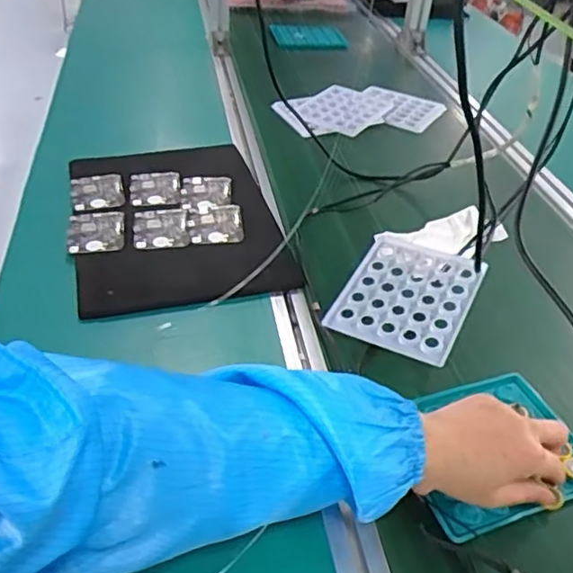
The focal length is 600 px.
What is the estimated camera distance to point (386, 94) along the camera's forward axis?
116.9 centimetres

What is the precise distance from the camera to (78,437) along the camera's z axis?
316 millimetres

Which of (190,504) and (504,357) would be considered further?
(504,357)

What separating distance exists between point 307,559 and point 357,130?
2.644 feet

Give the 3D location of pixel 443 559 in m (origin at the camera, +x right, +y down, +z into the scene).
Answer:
(0.117, 0.203, 0.446)

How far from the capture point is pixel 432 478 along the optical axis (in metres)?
0.443

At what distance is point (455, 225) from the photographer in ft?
2.739

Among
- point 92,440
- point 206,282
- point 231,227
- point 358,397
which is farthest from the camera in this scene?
point 231,227

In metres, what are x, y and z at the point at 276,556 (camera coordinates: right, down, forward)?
(-0.007, 0.198, 0.439)

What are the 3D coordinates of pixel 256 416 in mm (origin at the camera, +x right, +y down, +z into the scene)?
(-19, 85, 390)

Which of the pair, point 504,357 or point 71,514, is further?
point 504,357

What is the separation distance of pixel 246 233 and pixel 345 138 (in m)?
0.384

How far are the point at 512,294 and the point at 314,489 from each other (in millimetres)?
420

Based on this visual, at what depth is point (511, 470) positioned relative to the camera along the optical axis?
441 mm

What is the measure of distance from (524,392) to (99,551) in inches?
16.72

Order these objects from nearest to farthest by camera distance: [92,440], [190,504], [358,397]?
[92,440]
[190,504]
[358,397]

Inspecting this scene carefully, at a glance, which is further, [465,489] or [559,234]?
[559,234]

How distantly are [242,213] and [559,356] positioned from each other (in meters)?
0.436

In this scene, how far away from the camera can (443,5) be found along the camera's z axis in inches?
71.23

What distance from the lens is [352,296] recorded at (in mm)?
669

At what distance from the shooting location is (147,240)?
0.745m

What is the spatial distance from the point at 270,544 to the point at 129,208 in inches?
19.82

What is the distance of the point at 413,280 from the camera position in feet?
2.235
